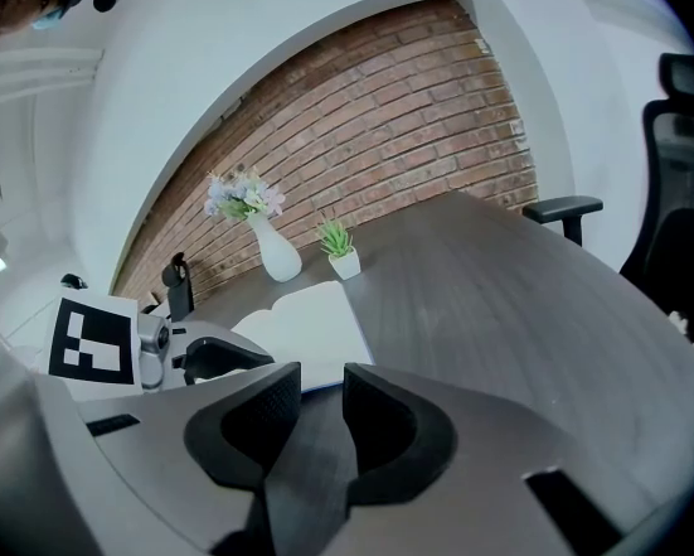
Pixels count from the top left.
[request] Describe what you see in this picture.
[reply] A gripper with black fingers is held over a dark table with an open book, a white vase of flowers and a small potted plant, in front of a brick wall.
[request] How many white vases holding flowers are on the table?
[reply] One
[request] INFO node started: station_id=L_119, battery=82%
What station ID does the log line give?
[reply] The station ID is L_119.
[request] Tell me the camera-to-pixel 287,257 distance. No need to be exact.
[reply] 19 inches
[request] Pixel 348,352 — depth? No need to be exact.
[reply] 8 inches
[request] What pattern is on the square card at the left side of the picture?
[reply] Black and white blocky squares
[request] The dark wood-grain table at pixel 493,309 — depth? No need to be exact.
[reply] 7 inches
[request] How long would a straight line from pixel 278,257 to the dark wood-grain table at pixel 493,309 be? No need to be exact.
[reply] 18 inches
